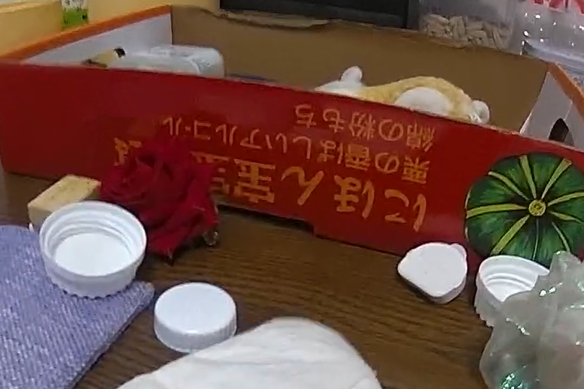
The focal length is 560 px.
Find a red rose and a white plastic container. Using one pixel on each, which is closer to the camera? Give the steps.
Red rose: pixel (162, 184), depth ≈ 23.4 cm
White plastic container: pixel (91, 245), depth ≈ 20.9 cm
Depths: 20.9 < 23.4
Closer to the camera: white plastic container
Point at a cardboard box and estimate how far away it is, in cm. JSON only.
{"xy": [383, 178], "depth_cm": 22.7}
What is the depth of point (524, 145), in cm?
19.2
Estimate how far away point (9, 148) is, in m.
0.30
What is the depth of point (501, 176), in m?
0.20
